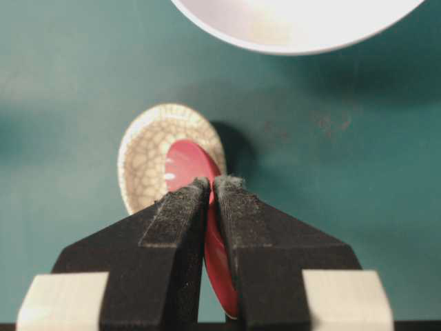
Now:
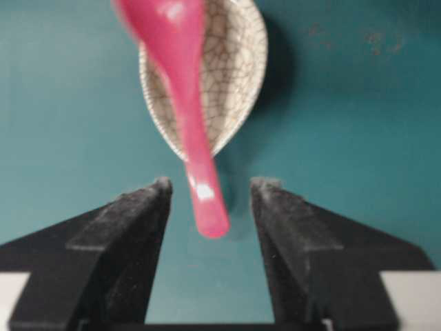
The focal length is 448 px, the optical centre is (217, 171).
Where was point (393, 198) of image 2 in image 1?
[382, 264]
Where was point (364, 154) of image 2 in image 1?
[342, 227]
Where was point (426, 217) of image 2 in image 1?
[420, 277]
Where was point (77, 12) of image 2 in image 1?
[70, 155]
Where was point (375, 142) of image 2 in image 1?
[349, 213]
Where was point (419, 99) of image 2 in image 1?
[379, 165]
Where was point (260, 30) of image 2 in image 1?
[213, 138]
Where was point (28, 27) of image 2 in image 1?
[33, 176]
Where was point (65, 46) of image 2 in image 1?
[64, 185]
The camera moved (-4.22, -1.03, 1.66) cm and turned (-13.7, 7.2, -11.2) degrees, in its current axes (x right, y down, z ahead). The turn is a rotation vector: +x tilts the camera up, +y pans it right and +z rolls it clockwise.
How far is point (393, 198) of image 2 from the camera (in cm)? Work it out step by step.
Same point in image 1: (382, 264)
Lens distortion: small
With the camera's turn undone = (382, 264) rotated by (13.7, -7.2, 11.2) degrees = (308, 178)
Disparity in x = 308 - 393 = -85 px
Pixels from centre = 308 - 217 = 91 px
Depth = (focal length × move right - pixels from centre × move ahead) / disparity = (448 × (-4.22) - 91 × 1.66) / (-85) = (-1890.56 - 151.06) / (-85) = -2041.62 / (-85) = 24.0 cm
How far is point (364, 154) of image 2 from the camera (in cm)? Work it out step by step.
Same point in image 1: (342, 227)
Lens distortion: small
With the camera's turn undone = (342, 227) rotated by (13.7, -7.2, 11.2) degrees = (280, 137)
Disparity in x = 280 - 364 = -84 px
Pixels from centre = 280 - 217 = 63 px
Depth = (focal length × move right - pixels from centre × move ahead) / disparity = (448 × (-4.22) - 63 × 1.66) / (-84) = (-1890.56 - 104.58) / (-84) = -1995.14 / (-84) = 23.8 cm
